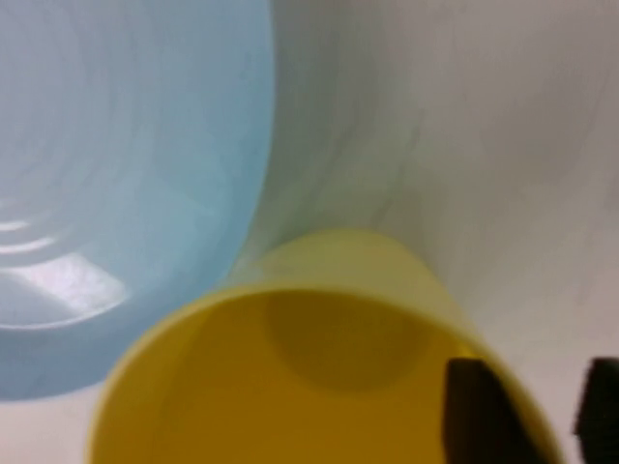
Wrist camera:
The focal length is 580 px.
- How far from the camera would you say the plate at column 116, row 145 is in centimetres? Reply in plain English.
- Approximately 19.0 centimeters.
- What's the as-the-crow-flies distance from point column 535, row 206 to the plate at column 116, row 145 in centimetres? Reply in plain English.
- About 13.4 centimeters apart.
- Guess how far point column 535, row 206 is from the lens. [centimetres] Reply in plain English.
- 18.2 centimeters or so.
